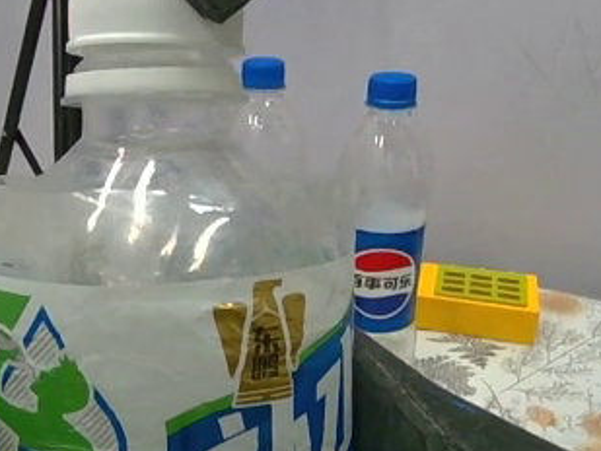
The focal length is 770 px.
how far away is point (106, 418) from the camera in this shot
No need to be exact. Write numbers in words.
Ten centimetres.
how far away is point (86, 426) from the camera in this shot
No need to be exact. Write numbers in words.
Ten centimetres.
how far away is point (526, 6) from the camera in this shot
No need to be exact. Write numbers in words.
Seventy-two centimetres.
how far away is point (193, 339) from the camera in this shot
No need to be exact. Write numbers in words.
Ten centimetres.
how far away is point (251, 43) from the camera in this shot
No need to be exact. Write numbers in words.
Eighty-two centimetres.
how far away is point (292, 387) from the camera in this shot
No need to be exact. Write numbers in words.
Eleven centimetres.
